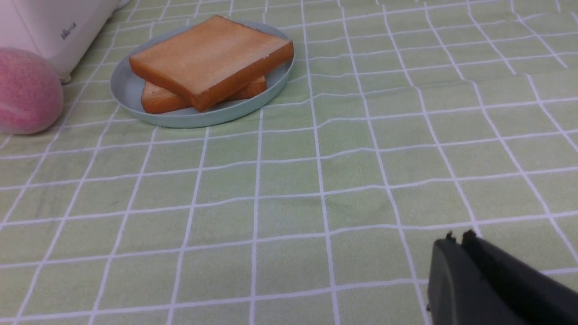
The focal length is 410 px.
What's the camera's distance to the point at (72, 135)? 37.9 centimetres
What's the camera's distance to the point at (25, 44)? 39.3 centimetres
What's the camera's distance to the point at (114, 76)? 41.5 centimetres
What's the camera's distance to the point at (294, 111)? 36.9 centimetres
What's the camera's distance to the point at (272, 105)? 38.1 centimetres
What's the camera's distance to the point at (173, 212)? 29.5 centimetres
how far is it the point at (272, 105) to the point at (72, 135) 18.6 centimetres
Length of the straight line joining the point at (25, 44) and the point at (294, 111)? 26.8 centimetres
